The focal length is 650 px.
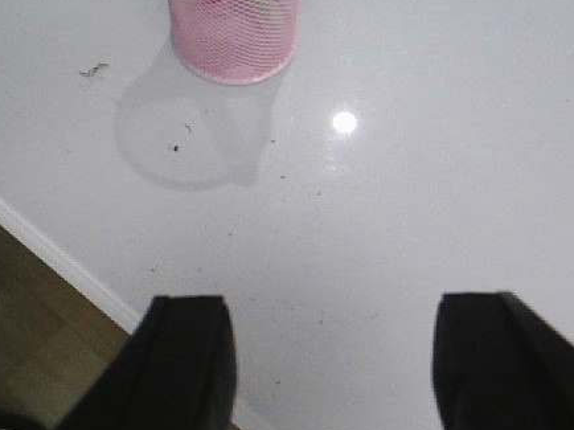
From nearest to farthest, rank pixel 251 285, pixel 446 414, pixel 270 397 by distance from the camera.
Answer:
pixel 446 414 → pixel 270 397 → pixel 251 285

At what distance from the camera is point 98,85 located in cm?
40.0

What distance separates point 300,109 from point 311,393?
0.170m

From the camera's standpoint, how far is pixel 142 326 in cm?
10.6

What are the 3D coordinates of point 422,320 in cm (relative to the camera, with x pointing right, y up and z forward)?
(7.4, -5.7, 35.6)

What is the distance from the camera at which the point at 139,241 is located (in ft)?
1.189

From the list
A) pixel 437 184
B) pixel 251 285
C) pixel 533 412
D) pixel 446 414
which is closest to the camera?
pixel 533 412

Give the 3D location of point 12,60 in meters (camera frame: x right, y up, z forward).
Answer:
(-0.167, 0.095, 0.402)

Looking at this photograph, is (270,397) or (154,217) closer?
(270,397)

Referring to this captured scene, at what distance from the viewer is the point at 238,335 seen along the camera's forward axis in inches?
13.64

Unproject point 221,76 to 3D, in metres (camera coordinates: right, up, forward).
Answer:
(-0.041, 0.086, 0.403)

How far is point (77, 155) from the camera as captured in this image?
0.380 m

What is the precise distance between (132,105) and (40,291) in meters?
0.800

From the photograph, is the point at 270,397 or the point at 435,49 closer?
the point at 270,397

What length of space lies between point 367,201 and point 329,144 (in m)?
0.043

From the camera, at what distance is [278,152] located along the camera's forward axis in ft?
1.282

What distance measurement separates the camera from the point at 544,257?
14.82 inches

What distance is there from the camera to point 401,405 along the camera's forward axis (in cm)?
33.8

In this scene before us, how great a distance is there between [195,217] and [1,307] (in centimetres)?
84.3

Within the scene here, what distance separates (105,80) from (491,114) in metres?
0.245

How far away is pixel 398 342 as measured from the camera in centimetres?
35.0

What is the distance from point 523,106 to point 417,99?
71 millimetres

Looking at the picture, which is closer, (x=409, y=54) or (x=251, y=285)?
(x=251, y=285)
